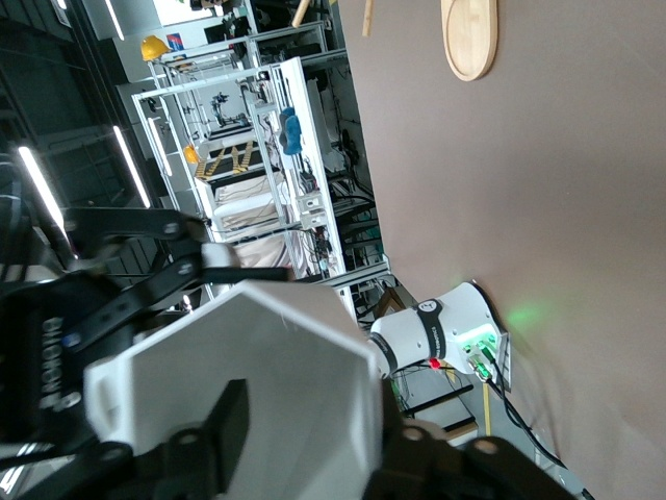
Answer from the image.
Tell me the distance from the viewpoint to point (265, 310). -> 16.0 cm.
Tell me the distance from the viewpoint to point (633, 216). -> 46.1 cm.
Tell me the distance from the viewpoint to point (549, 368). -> 71.5 cm.
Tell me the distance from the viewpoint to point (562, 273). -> 61.1 cm.
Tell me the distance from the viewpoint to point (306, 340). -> 16.2 cm.
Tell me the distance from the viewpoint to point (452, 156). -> 84.4 cm.
